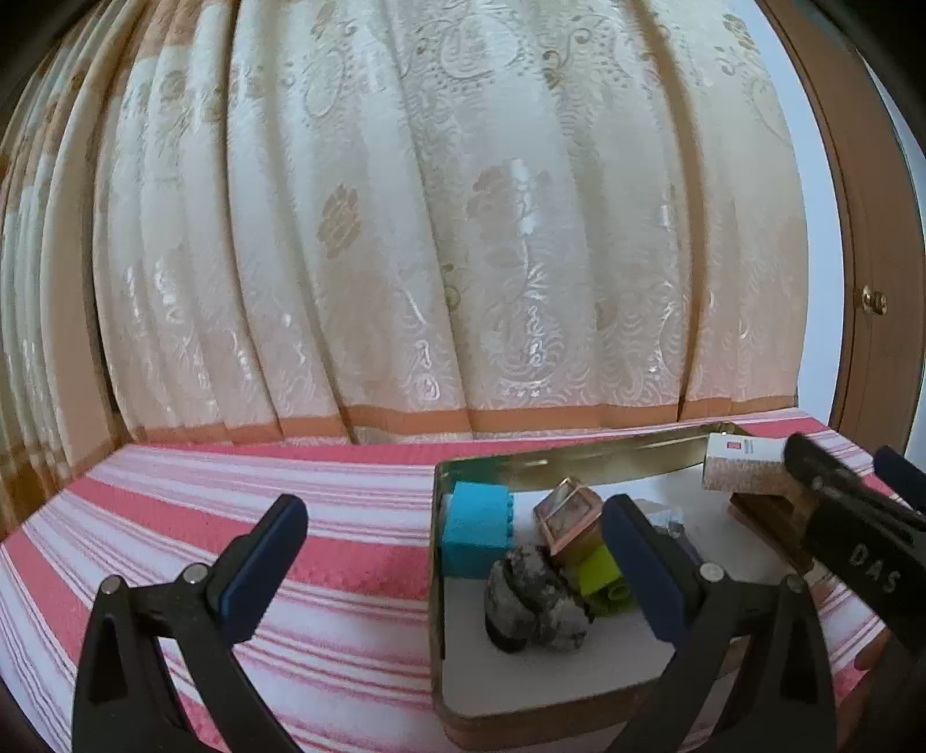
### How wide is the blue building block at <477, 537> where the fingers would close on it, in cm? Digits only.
4.3

